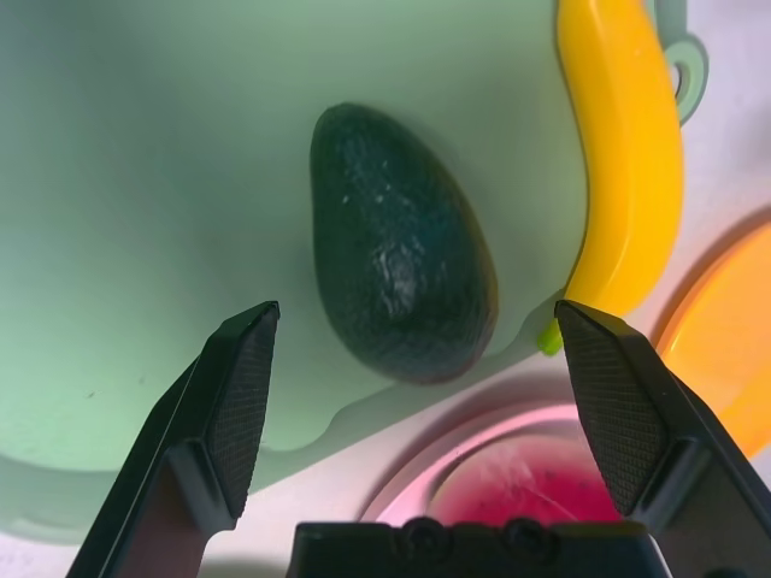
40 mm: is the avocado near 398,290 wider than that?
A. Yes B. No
A

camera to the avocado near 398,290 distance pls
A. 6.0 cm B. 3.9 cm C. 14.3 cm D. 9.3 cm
C

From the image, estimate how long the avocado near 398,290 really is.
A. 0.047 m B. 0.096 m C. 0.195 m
B

